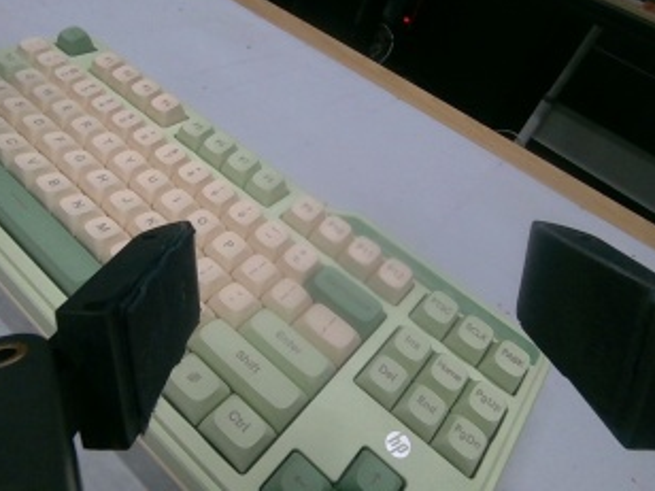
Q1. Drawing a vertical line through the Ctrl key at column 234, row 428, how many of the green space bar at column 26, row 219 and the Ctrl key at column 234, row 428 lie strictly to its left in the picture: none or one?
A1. one

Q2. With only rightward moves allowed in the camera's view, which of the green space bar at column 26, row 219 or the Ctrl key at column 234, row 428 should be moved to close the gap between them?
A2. the green space bar

